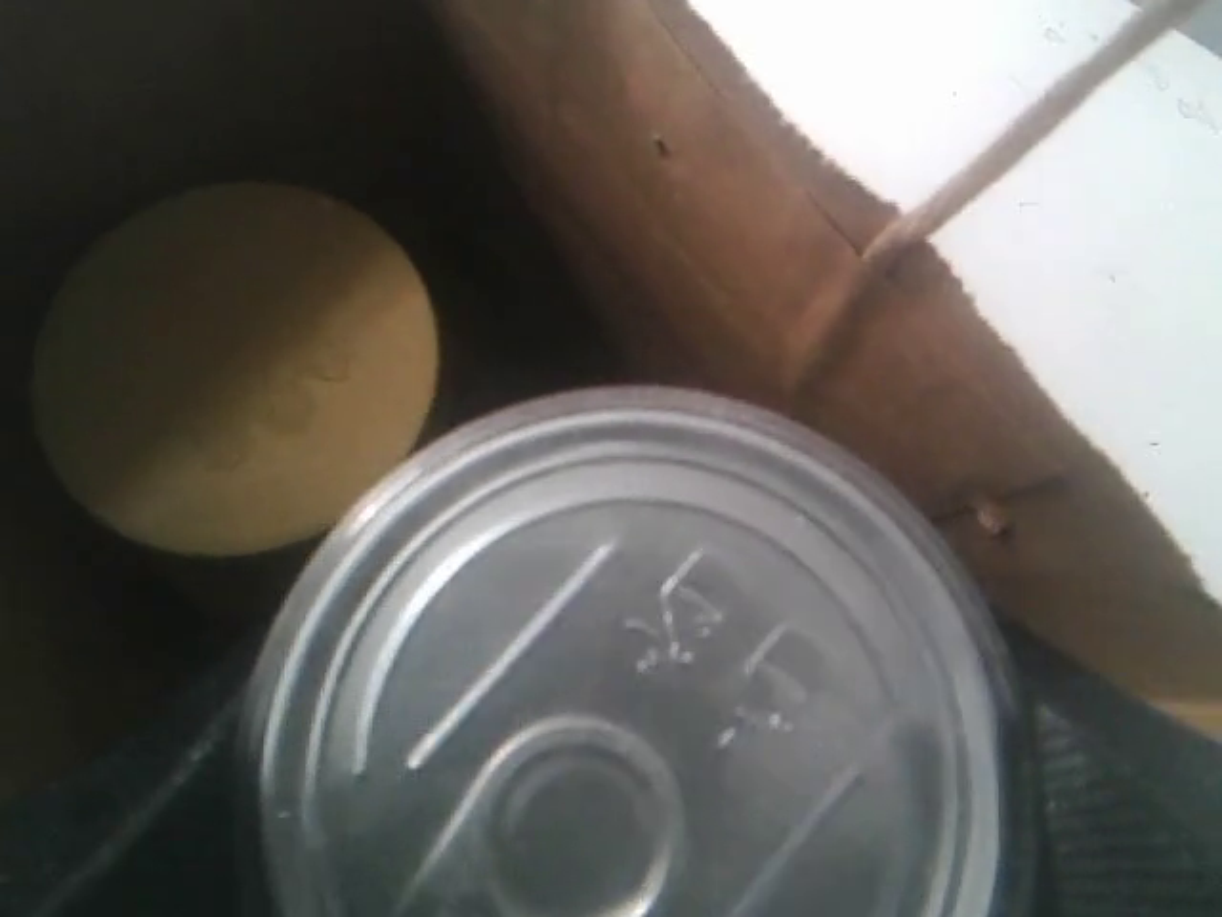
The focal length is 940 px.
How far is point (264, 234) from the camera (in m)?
0.22
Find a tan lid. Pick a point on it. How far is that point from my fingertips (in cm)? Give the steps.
Where the fingertips would meet: at (621, 681), depth ≈ 12.0 cm
Tan lid: at (239, 363), depth ≈ 21.0 cm
Forward = object depth − fingertip depth = 21.0 − 12.0 = 9.0 cm
Right of the fingertips ≈ -8.4 cm
Down from the fingertips ≈ -4.6 cm
Straight-line distance = √(forward² + right² + down²) = √(9.0² + (-8.4)² + (-4.6)²) = 13.1 cm
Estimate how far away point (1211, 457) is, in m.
0.40
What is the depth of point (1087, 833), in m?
0.09
